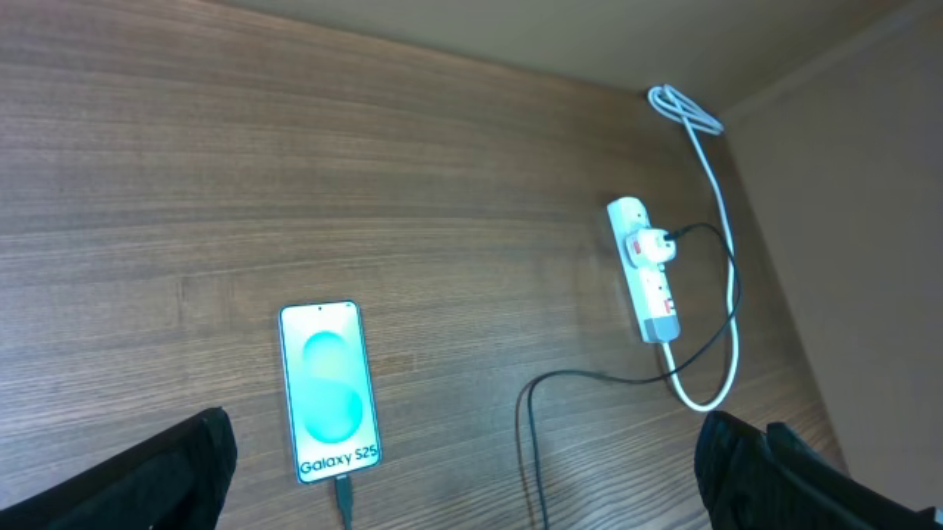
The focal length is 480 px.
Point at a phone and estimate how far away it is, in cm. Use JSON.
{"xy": [329, 390], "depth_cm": 40.4}
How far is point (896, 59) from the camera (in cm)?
72.7
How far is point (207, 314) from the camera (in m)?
0.381
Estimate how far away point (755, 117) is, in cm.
90.6
